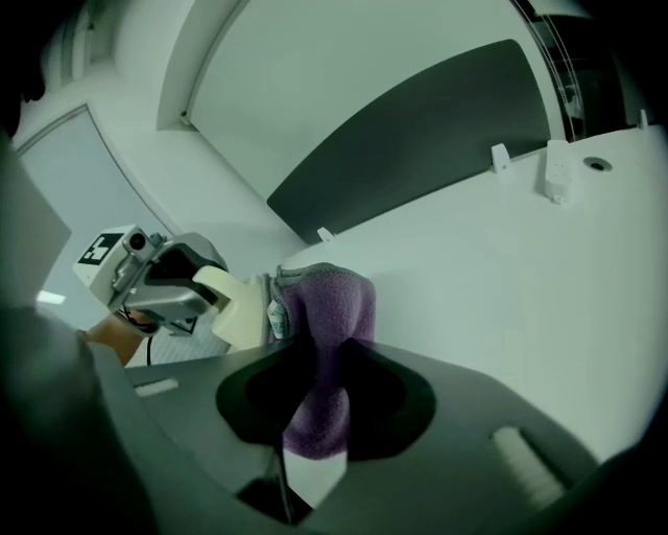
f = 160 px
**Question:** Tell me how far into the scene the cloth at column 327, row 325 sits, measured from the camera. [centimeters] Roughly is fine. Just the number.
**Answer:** 10

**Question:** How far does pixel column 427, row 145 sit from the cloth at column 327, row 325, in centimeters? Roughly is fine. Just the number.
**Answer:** 39

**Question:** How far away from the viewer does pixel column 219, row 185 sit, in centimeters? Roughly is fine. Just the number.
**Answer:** 63

